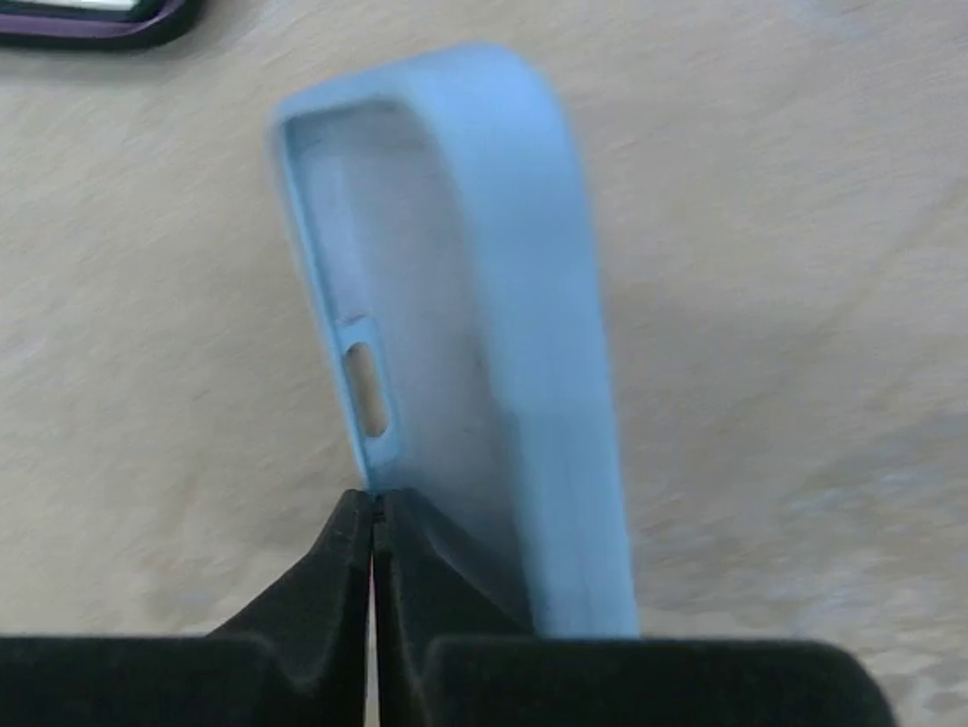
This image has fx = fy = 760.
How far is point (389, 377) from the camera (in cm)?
14.3
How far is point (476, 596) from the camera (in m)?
0.09
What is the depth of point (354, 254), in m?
0.13
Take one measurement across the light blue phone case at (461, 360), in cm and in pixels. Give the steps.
True size ≈ 5.0 cm
Edges: (338, 390), (601, 328)
Apparent size = √((601 - 338)² + (390 - 328)²) = 270 px
